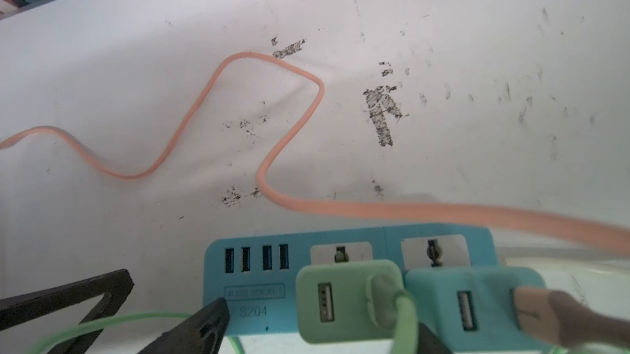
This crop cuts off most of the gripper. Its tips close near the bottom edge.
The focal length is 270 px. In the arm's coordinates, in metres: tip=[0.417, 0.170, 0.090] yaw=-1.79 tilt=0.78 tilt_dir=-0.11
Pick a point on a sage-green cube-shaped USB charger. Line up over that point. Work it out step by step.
Sage-green cube-shaped USB charger: at (332, 297)
Going straight down, the gripper lands at: (304, 335)
Offset right in the picture ≈ 0.011 m
Offset up in the picture ≈ 0.013 m
Picture right, in the arm's axes = (cos(yaw), sin(yaw)) = (cos(-1.79), sin(-1.79)) = (-0.217, -0.976)
Picture up, in the arm's axes = (-sin(yaw), cos(yaw)) = (0.976, -0.217)
Move = offset right * picture right + offset up * picture up = 0.011 * (-0.217, -0.976) + 0.013 * (0.976, -0.217) = (0.010, -0.014) m
New position = tip + move = (0.417, 0.170) + (0.010, -0.014) = (0.427, 0.156) m
Distance to move = sqrt(0.010^2 + (-0.014)^2) = 0.017 m
Lined up before moving (within 0.02 m)? 0.017 < 0.02, so yes
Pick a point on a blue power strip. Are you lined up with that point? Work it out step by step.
Blue power strip: at (253, 267)
Going straight down, the gripper lands at: (304, 335)
Offset right in the picture ≈ -0.033 m
Offset up in the picture ≈ 0.023 m
Picture right, in the arm's axes = (cos(yaw), sin(yaw)) = (cos(-1.79), sin(-1.79)) = (-0.217, -0.976)
Picture up, in the arm's axes = (-sin(yaw), cos(yaw)) = (0.976, -0.217)
Move = offset right * picture right + offset up * picture up = -0.033 * (-0.217, -0.976) + 0.023 * (0.976, -0.217) = (0.030, 0.027) m
New position = tip + move = (0.417, 0.170) + (0.030, 0.027) = (0.447, 0.197) m
Distance to move = sqrt(0.030^2 + 0.027^2) = 0.040 m
Lined up (within 0.02 m)? 0.040 >= 0.02, so no
